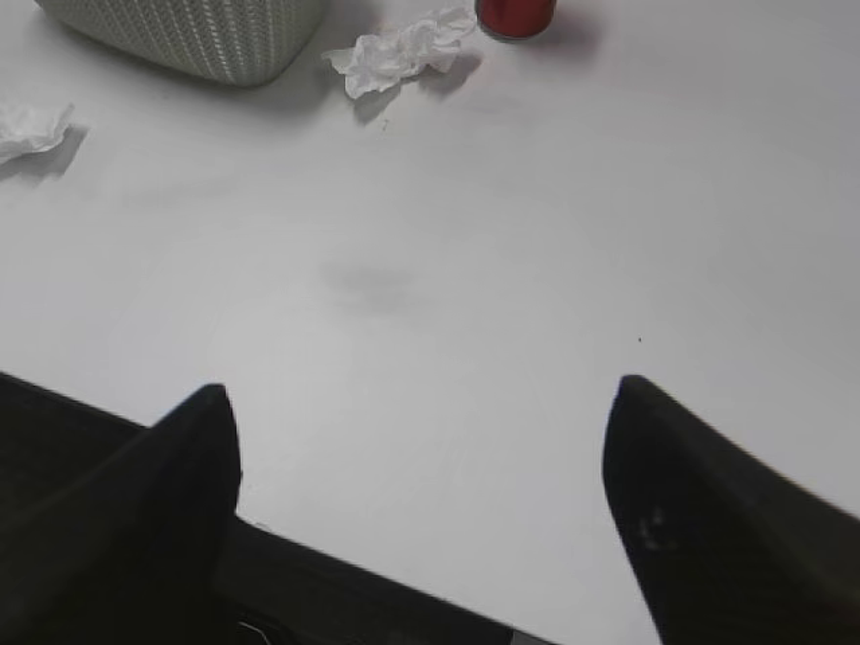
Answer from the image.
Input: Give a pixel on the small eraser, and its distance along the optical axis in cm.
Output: This image doesn't seem to have a small eraser in it.
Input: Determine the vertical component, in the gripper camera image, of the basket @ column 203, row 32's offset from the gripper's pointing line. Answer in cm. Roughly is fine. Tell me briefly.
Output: Shift 5 cm up to line up.
